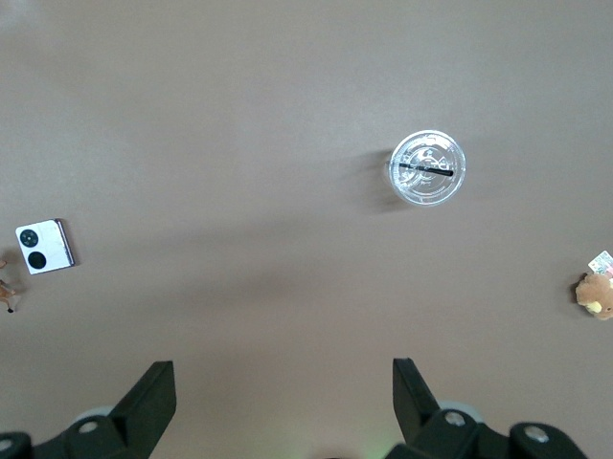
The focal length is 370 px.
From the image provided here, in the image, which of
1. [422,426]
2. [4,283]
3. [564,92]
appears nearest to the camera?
[422,426]

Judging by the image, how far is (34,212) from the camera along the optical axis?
638mm

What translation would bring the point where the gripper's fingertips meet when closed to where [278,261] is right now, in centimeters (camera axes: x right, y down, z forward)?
(-4.2, -0.7, 48.0)

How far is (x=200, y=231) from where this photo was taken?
0.638 metres

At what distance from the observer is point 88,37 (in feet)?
1.929

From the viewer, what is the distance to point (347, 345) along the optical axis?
2.191ft

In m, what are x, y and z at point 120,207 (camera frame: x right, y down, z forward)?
(-0.324, -0.040, 0.634)

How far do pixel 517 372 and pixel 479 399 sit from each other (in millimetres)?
85

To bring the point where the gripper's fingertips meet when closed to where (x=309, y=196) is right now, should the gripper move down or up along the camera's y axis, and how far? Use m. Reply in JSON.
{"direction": "up", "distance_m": 0.118}

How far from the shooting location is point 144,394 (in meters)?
0.122

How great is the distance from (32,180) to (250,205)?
37.7 cm

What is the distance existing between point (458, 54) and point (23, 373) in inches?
37.59

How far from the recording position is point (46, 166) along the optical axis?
0.624 m

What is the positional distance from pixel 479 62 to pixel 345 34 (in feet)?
0.709

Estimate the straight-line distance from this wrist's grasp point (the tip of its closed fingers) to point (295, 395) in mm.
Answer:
579

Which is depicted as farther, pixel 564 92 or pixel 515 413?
pixel 515 413

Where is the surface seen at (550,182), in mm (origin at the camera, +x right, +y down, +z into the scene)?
(400, -81, 609)

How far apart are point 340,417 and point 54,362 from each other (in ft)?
1.793

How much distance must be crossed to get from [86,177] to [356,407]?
633mm

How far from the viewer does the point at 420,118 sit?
59.7 centimetres

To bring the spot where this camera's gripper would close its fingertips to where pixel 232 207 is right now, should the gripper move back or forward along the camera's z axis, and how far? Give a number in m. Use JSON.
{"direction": "forward", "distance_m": 0.466}

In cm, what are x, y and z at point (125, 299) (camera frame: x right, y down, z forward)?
(-32.9, 12.4, 66.3)

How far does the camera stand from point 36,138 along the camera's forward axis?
61.7cm

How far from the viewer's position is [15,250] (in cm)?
65.0

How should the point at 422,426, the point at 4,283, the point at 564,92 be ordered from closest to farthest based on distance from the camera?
the point at 422,426
the point at 564,92
the point at 4,283

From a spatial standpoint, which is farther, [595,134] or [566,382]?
[566,382]

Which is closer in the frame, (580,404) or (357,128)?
(357,128)
